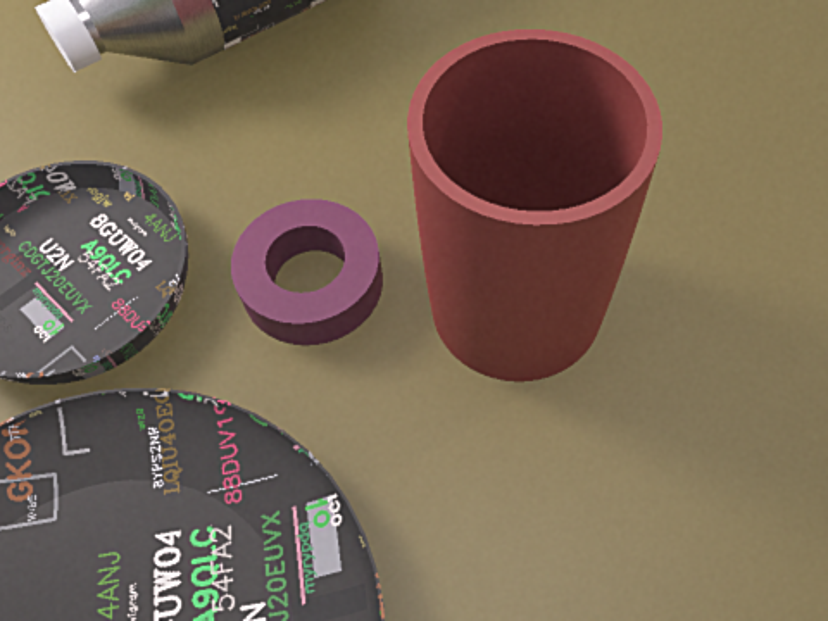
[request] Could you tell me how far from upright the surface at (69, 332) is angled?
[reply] roughly 90 degrees
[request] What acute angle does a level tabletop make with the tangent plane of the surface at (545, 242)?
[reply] roughly 90 degrees
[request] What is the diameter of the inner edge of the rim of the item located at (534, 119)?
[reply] roughly 3 in
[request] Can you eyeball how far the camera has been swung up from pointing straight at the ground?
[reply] roughly 29 degrees
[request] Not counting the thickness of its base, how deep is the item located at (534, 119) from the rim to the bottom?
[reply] roughly 4 in
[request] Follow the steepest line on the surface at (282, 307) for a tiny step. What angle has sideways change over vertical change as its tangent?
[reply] roughly 90 degrees
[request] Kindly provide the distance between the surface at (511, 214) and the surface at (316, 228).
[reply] roughly 5 in
